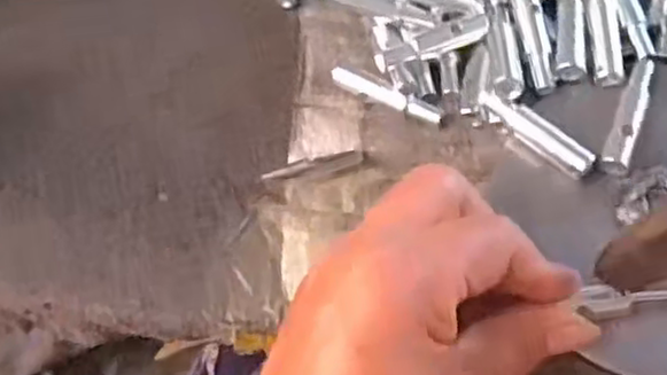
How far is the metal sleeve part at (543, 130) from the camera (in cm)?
31.5
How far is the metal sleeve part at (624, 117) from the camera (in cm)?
31.4
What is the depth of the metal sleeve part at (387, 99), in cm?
33.9
